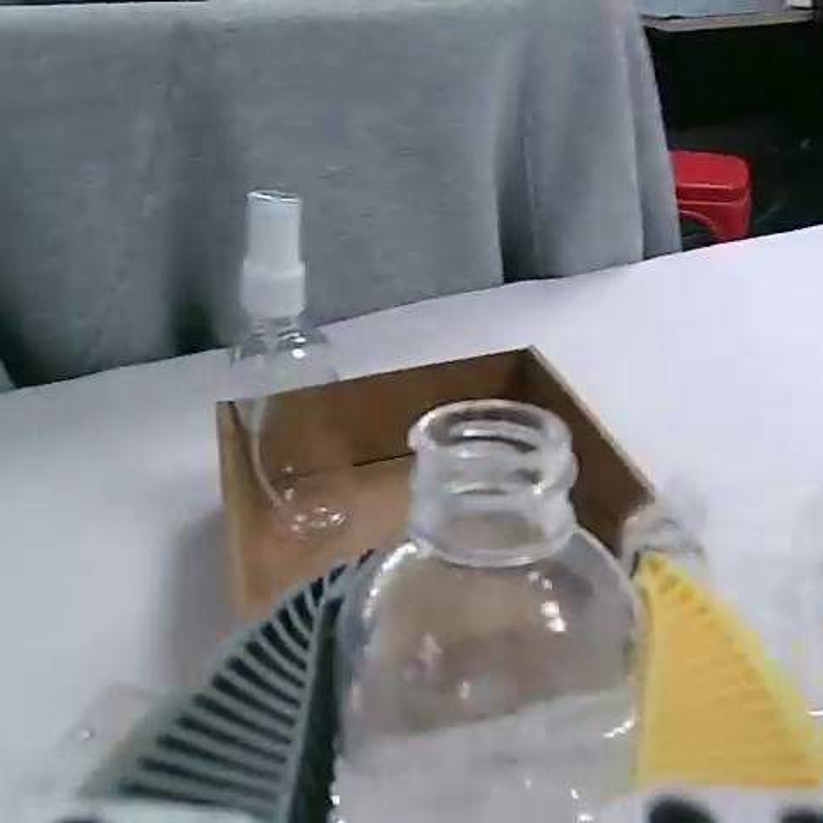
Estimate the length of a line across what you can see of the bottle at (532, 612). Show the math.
Actual size ≈ 5.1 cm
Endpoints: (341, 609), (641, 614)
Size in the image = √((641 - 341)² + (614 - 609)²) = 300 px
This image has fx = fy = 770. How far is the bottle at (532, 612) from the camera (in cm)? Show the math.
Depth = focal length · actual size / size in the image = 770 · 5.1 / 300 = 13.1 cm
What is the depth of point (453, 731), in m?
0.12
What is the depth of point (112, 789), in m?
0.10
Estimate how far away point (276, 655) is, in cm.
12.1
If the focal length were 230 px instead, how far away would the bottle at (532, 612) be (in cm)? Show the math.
Depth = focal length · actual size / size in the image = 230 · 5.1 / 300 = 3.9 cm
